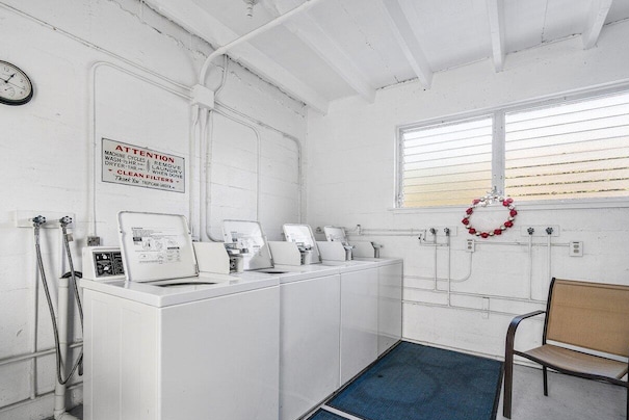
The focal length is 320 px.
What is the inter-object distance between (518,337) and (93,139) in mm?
3611

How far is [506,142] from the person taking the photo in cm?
298

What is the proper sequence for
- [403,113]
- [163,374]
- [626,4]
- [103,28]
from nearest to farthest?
[163,374], [103,28], [626,4], [403,113]

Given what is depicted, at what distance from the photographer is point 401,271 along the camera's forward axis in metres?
3.36

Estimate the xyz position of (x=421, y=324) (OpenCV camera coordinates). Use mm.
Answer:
(1079, 1159, 3265)

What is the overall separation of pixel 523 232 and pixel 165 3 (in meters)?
3.31

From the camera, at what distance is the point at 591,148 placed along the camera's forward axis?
2.65 meters

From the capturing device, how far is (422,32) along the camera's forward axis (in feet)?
8.84

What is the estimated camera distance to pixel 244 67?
10.1 feet

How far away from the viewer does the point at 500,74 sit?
2.95 meters

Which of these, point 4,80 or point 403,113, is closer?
point 4,80

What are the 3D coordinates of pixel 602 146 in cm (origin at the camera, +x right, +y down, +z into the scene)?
(232, -52, 262)

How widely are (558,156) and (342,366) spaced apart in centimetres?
250

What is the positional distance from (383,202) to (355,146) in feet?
2.45

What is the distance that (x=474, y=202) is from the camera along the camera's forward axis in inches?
118

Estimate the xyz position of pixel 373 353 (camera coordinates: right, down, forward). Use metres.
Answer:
(0.50, 1.23, 2.75)

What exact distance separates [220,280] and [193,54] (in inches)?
75.5

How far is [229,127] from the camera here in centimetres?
290

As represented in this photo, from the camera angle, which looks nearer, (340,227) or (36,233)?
(36,233)

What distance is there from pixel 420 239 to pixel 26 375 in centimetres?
310

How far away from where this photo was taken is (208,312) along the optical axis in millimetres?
1358

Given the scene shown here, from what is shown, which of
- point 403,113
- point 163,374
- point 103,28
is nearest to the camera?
point 163,374

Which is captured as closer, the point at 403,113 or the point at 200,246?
the point at 200,246
